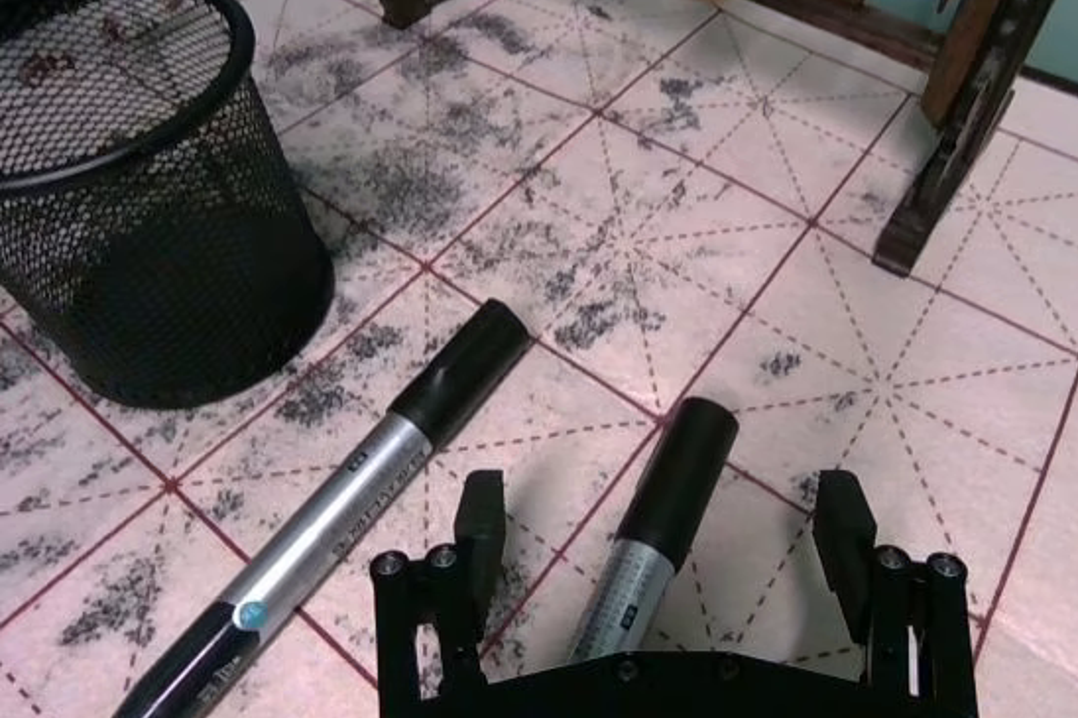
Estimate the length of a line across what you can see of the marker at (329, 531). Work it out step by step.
Physical span ~ 1.6 cm
Opposite edges: (302, 507), (348, 549)
Span in pixels = sqrt((348 - 302)**2 + (549 - 507)**2) = 62 px
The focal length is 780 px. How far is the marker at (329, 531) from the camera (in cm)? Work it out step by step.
Distance from the camera = focal length * physical span / span in pixels = 780 * 1.6 / 62 = 20.1 cm
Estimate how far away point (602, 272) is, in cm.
26.8
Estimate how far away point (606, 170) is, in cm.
30.0
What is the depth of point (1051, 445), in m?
0.23
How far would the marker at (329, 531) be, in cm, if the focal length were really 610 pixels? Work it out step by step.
Distance from the camera = focal length * physical span / span in pixels = 610 * 1.6 / 62 = 15.7 cm
